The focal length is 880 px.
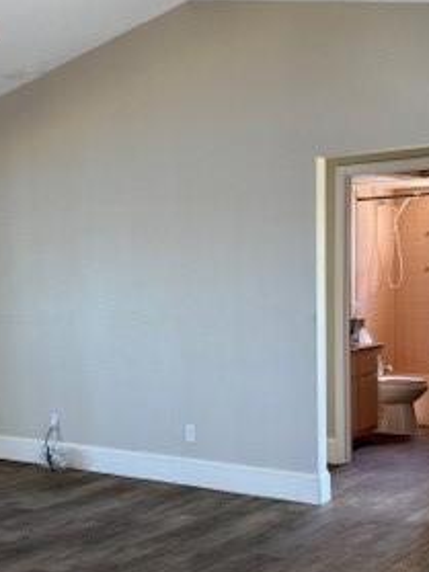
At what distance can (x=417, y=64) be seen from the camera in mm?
5116

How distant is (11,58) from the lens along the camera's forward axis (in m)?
6.11

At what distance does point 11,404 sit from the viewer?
6878 millimetres

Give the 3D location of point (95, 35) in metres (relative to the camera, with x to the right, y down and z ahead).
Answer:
(-0.83, -1.72, 6.12)

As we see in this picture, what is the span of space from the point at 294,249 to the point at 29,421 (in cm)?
263

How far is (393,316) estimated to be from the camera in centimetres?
923

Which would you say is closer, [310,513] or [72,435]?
[310,513]

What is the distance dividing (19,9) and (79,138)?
124 cm

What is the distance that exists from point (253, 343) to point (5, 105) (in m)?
2.82

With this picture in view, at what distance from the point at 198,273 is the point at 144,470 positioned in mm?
1466

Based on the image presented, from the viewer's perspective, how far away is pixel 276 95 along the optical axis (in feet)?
18.4

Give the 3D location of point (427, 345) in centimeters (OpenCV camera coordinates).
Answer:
(211, 61, 904)

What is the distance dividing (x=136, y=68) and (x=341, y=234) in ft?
6.18

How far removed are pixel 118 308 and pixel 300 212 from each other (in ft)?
5.10

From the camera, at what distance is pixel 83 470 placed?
21.1 ft

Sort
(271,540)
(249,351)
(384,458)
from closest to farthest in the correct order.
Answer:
(271,540), (249,351), (384,458)

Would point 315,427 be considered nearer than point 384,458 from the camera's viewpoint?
Yes

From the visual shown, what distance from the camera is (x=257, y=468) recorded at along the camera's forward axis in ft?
18.7

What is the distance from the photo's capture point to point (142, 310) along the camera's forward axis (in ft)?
20.2

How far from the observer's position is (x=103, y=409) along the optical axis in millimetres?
6360

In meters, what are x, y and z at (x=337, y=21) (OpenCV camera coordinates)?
(0.70, -1.54, 5.37)

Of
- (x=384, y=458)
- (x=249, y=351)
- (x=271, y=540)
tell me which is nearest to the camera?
(x=271, y=540)

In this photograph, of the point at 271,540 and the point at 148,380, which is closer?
the point at 271,540
